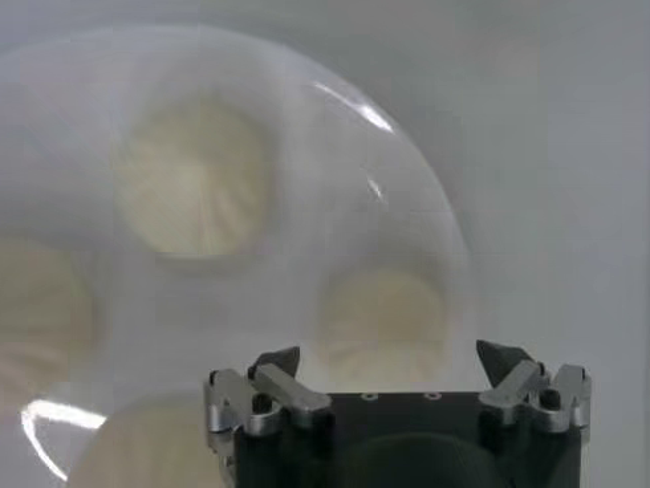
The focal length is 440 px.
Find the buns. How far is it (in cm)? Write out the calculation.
Position in the image: (196, 179)
Edges: (194, 101), (194, 259)
Apparent size = 259 - 101 = 158 px
Actual size ~ 8.8 cm
Depth = focal length * actual size / apparent size = 440 * 8.8 / 158 = 24.5 cm
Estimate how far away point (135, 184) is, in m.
0.24
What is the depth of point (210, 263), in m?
0.25
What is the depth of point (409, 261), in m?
0.29
